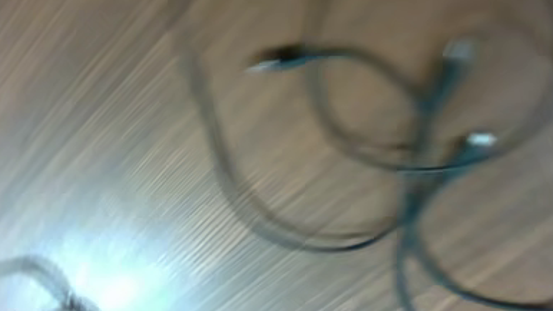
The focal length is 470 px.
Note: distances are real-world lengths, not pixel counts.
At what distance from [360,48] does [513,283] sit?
17.8cm

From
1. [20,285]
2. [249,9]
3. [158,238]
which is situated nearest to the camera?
[249,9]

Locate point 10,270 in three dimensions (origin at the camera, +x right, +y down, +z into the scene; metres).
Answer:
(-0.226, 0.097, 0.379)

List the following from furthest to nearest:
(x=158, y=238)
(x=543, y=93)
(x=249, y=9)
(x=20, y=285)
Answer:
(x=20, y=285)
(x=158, y=238)
(x=249, y=9)
(x=543, y=93)

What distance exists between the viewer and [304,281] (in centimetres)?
32.7

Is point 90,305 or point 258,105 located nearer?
point 258,105

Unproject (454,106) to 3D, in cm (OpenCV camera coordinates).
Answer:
(10.9, -3.0, 29.2)

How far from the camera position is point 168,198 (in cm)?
34.0

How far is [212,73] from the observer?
0.321m

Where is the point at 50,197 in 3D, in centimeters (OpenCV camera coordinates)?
(-18.1, 3.3, 36.1)

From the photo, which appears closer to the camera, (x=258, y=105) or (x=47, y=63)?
(x=258, y=105)

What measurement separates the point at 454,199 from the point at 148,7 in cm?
24.3

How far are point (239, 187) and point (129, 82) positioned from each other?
111 millimetres

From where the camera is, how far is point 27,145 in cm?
36.0

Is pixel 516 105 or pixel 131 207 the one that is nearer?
pixel 516 105

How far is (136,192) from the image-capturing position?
345mm

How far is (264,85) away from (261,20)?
0.042m

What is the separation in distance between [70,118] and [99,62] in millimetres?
49

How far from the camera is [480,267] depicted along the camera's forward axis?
30.1cm

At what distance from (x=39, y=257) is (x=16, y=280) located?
0.034m

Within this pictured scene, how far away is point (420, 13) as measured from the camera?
29.0cm

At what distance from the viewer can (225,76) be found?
32.0 cm

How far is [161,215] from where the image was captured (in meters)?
0.343
